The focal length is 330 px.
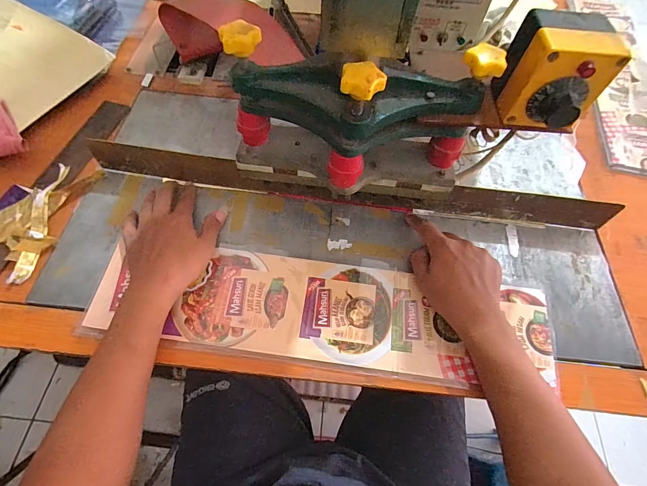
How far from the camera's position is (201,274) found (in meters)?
0.423

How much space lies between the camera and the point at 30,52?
22.38 inches

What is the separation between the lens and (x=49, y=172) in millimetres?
489

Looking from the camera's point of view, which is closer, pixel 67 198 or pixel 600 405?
pixel 600 405

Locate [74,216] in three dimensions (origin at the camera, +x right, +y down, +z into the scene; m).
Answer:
(-0.348, -0.038, 0.465)

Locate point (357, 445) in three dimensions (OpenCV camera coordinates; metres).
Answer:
(0.058, 0.346, 0.568)

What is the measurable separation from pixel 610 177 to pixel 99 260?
0.779 metres

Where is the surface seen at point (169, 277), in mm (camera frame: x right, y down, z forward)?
(-169, 38, 366)

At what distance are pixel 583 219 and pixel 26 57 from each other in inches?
36.31

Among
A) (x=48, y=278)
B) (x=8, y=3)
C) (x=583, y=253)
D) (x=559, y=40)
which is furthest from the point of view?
(x=8, y=3)

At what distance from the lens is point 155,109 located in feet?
1.877

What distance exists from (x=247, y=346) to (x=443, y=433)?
0.345 meters

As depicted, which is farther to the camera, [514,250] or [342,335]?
[514,250]

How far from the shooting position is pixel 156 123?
55.7 cm

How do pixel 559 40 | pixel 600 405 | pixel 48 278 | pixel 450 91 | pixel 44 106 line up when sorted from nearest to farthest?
1. pixel 559 40
2. pixel 450 91
3. pixel 600 405
4. pixel 48 278
5. pixel 44 106

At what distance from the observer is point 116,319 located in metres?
0.354

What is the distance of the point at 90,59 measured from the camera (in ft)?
1.887

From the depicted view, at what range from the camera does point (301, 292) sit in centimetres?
41.9

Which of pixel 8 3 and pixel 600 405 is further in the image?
pixel 8 3

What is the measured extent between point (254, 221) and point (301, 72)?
8.76 inches

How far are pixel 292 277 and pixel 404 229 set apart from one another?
17.2 cm

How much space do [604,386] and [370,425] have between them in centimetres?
34.7

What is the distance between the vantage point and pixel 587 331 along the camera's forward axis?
415mm
